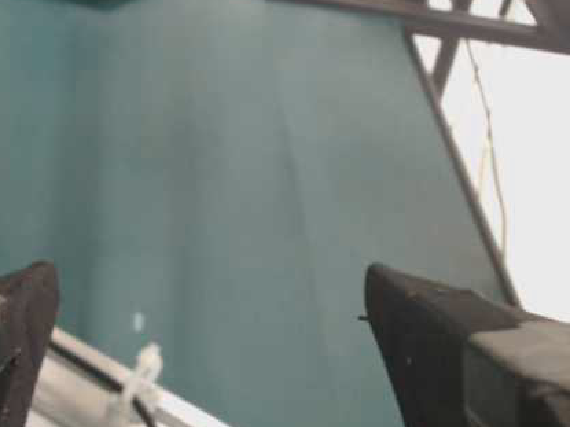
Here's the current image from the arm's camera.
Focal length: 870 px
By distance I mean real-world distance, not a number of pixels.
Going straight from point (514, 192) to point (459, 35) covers 0.195 m.
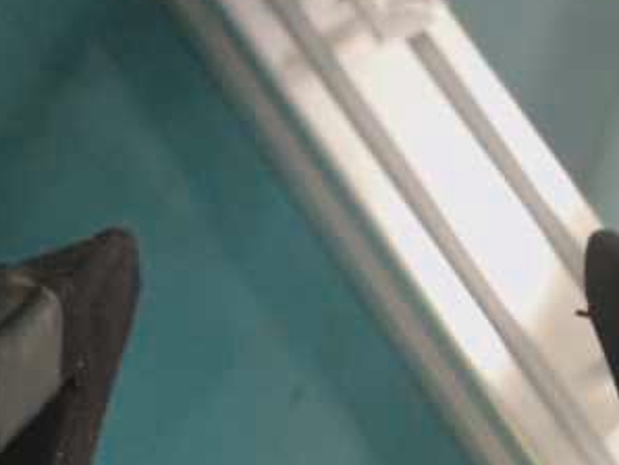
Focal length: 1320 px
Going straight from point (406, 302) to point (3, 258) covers 0.101 m.
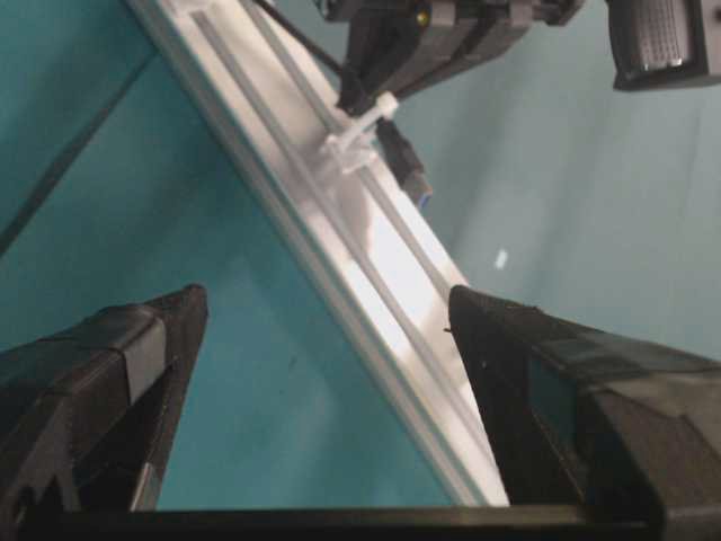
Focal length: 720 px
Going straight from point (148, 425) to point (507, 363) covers 0.065 m.
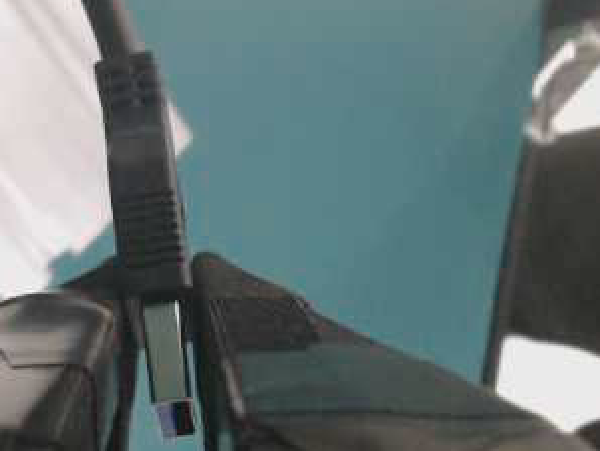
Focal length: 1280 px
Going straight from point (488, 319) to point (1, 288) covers 0.175 m.
